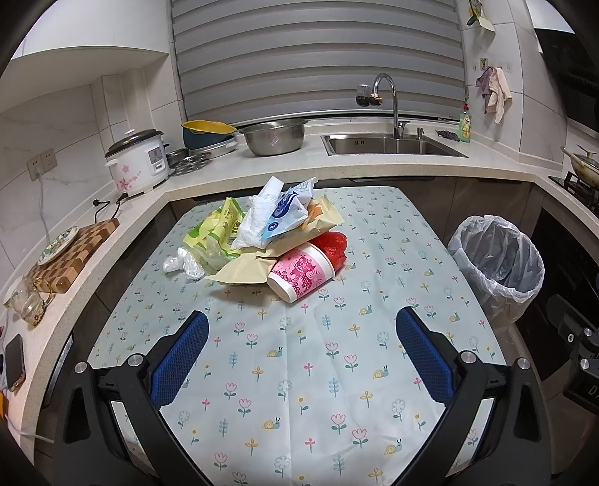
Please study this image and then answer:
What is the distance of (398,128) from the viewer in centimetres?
96.6

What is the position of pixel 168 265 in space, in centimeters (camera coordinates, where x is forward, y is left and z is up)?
(41.1, 26.6, -4.6)

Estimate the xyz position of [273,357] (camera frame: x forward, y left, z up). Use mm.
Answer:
(268, 34, -147)

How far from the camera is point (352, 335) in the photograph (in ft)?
0.921

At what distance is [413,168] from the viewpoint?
0.630 meters

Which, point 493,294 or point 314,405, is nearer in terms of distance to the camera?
point 314,405

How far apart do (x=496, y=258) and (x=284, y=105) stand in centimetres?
115.4

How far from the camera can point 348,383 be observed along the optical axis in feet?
0.741

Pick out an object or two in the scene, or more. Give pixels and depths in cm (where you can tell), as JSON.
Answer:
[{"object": "flowered table", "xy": [299, 354], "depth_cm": 26.8}, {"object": "bin", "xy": [498, 257], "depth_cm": 45.0}, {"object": "rice cooker", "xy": [138, 162], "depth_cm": 64.0}, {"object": "red plastic bag", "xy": [333, 245], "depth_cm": 36.7}, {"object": "glass", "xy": [26, 303]}, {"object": "green packet", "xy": [217, 232], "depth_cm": 39.7}]

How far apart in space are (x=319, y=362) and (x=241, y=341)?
112 millimetres

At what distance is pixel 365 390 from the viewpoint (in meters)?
0.215

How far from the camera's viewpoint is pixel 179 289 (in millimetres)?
394

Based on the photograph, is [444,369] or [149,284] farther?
[149,284]

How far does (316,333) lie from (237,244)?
188 millimetres

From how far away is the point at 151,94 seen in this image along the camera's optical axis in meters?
0.914

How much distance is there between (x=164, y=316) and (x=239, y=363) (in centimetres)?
17.8

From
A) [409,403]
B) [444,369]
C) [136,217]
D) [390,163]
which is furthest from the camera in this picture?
[390,163]

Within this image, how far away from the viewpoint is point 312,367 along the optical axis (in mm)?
251
